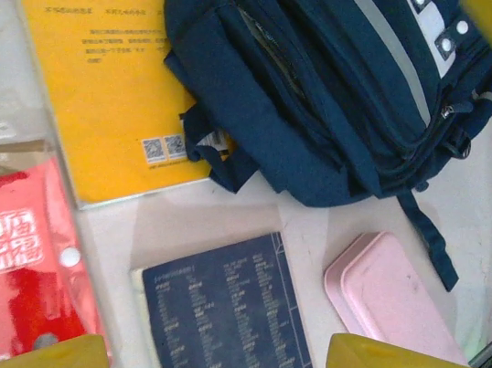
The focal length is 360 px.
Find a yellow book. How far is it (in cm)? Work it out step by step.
Pixel: (115, 101)
Opposite edges: (52, 107), (170, 72)
Apparent size = √((170 - 52)² + (107 - 72)²) = 123 px
Physical size ≈ 9.2 cm
Depth = focal length · physical size / apparent size = 360 · 9.2 / 123 = 26.9 cm
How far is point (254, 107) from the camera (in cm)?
23.7
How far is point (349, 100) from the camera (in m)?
0.284
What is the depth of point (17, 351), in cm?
21.6
